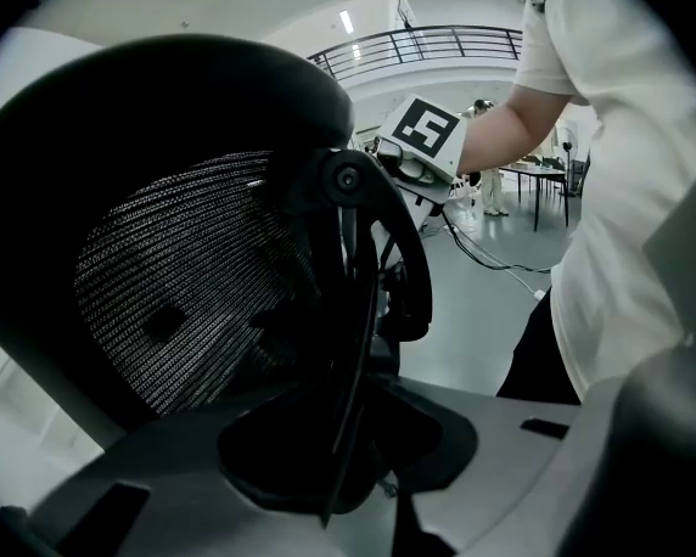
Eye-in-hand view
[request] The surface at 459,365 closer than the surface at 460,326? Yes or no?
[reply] Yes.
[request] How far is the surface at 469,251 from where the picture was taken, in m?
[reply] 1.90 meters.
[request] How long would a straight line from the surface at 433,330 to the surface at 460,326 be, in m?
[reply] 0.19 meters.
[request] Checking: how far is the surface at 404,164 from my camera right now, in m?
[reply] 0.18 meters.
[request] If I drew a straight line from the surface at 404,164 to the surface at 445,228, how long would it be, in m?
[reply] 2.86 meters.
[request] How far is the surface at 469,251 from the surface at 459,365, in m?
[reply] 1.45 meters.
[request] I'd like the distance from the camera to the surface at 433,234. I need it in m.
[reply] 2.51 meters.
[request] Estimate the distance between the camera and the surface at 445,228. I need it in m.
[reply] 2.57 meters.
